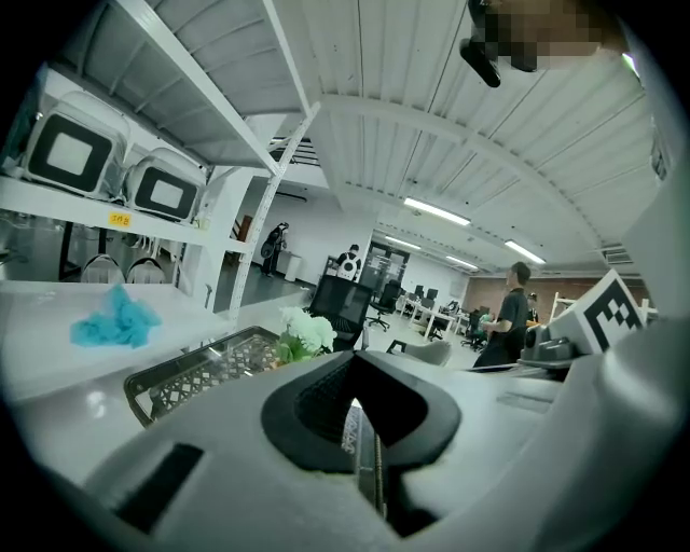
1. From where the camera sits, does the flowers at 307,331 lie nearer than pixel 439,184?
Yes
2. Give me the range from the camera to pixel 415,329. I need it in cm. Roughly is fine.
Close to 424 cm.
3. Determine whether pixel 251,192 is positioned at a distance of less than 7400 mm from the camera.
Yes
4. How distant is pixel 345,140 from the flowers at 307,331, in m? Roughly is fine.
That's roughly 2.77 m.
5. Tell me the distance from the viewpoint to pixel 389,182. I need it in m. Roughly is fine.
Approximately 2.85 m.
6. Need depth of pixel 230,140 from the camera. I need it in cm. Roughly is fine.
About 48 cm.
